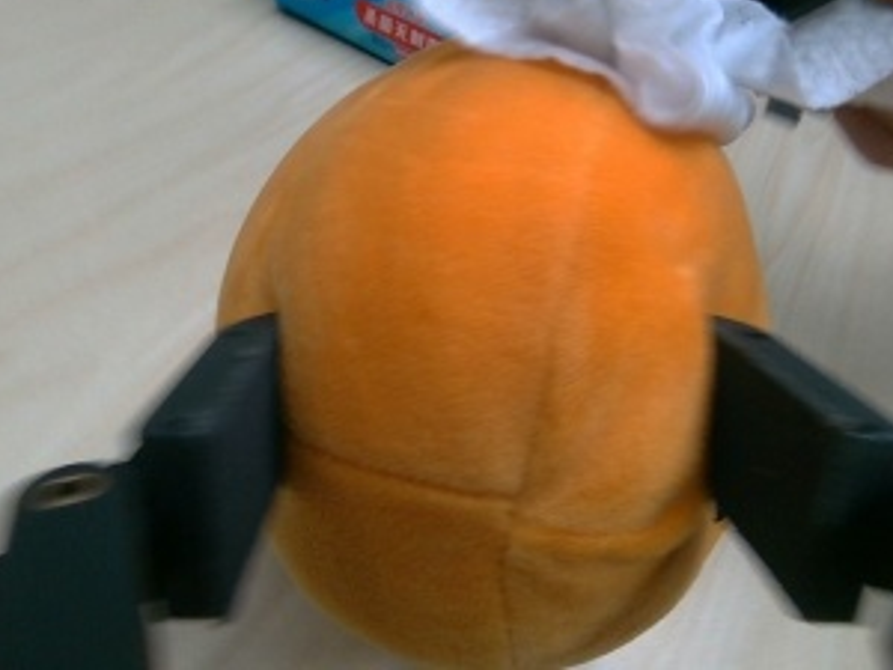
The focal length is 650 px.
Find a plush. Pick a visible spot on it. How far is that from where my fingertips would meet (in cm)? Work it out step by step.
Where the fingertips would meet: pixel (483, 356), depth: about 11.4 cm
Plush: pixel (492, 251), depth: about 7.6 cm
Forward = object depth - fingertip depth = 7.6 - 11.4 = -3.8 cm
Right of the fingertips: about -0.2 cm
Down from the fingertips: about -1.5 cm
Distance = sqrt(forward^2 + right^2 + down^2) = sqrt((-3.8)^2 + (-0.2)^2 + (-1.5)^2) = 4.1 cm
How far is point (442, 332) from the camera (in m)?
0.07
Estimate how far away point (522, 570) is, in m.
0.08
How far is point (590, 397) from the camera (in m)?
0.08
